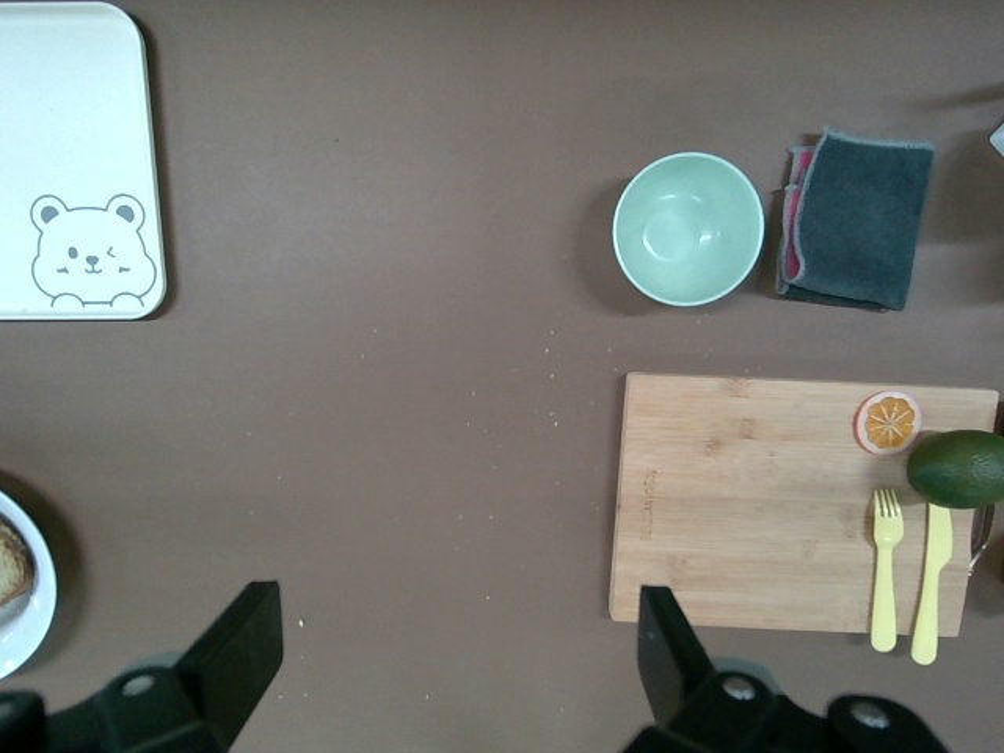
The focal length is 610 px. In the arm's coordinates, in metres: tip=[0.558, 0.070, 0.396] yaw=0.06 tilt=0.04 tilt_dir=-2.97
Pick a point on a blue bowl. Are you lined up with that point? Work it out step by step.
Blue bowl: pixel (687, 218)
Where the gripper would land: (508, 391)
Offset right in the image ≈ 0.156 m
Offset up in the image ≈ 0.151 m
Image right, in the arm's axes = (cos(yaw), sin(yaw)) = (cos(0.06), sin(0.06)) = (0.998, 0.060)
Image up, in the arm's axes = (-sin(yaw), cos(yaw)) = (-0.060, 0.998)
Move = offset right · image right + offset up · image up = 0.156 · (0.998, 0.060) + 0.151 · (-0.060, 0.998) = (0.147, 0.160) m
New position = tip + move = (0.558, 0.070) + (0.147, 0.160) = (0.705, 0.230) m
Length of the move = √(0.147² + 0.160²) = 0.217 m
Lined up (within 0.02 m)? 0.217 ≥ 0.02, so no
